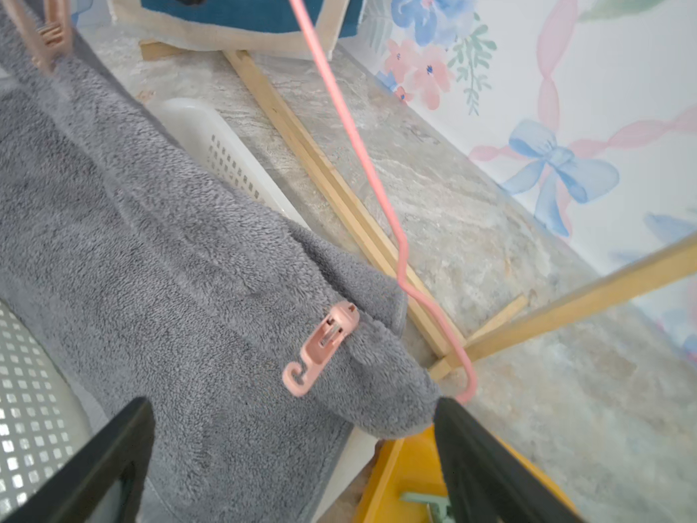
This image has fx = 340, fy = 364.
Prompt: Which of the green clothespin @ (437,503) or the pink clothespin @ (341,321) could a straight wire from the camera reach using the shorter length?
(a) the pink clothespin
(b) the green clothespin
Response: (a)

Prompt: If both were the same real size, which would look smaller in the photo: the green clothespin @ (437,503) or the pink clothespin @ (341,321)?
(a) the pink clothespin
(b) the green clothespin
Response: (b)

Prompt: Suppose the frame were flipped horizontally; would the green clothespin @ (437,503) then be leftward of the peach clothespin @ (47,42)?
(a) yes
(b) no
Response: (a)

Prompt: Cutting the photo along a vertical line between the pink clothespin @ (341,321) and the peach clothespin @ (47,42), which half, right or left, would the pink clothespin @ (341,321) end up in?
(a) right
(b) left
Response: (a)

